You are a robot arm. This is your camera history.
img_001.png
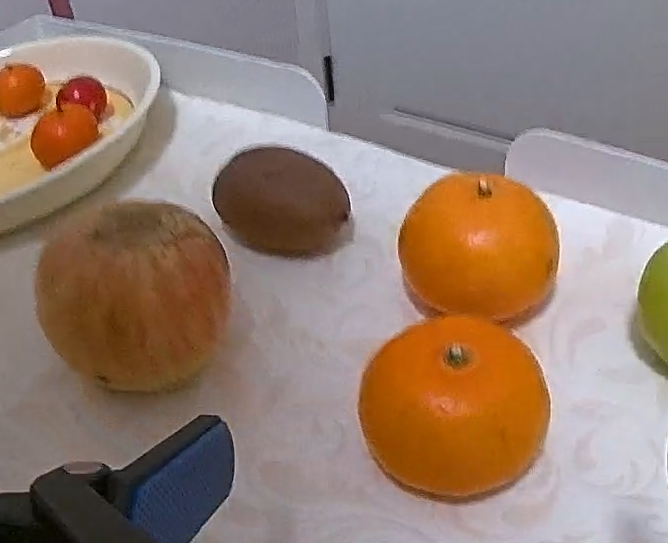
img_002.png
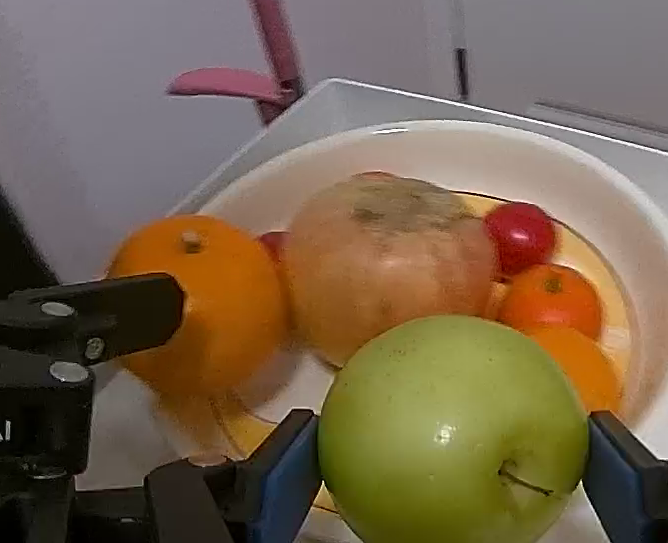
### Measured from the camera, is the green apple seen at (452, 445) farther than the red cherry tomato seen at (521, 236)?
Nope.

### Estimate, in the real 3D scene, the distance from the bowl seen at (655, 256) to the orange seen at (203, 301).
About 15.5 cm.

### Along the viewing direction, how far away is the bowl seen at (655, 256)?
About 24.5 cm.

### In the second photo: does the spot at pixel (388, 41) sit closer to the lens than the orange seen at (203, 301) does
Nope.

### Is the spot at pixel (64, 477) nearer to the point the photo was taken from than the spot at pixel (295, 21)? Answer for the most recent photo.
Yep.

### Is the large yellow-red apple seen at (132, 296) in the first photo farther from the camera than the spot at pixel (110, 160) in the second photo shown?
Nope.

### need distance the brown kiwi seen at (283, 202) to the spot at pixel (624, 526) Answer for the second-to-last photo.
About 18.3 cm.

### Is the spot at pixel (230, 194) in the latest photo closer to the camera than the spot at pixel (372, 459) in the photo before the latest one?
Nope.

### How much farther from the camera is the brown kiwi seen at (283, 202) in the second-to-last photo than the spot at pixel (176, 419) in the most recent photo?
7.4 cm.

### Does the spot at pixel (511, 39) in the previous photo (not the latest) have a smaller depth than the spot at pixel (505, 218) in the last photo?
Nope.

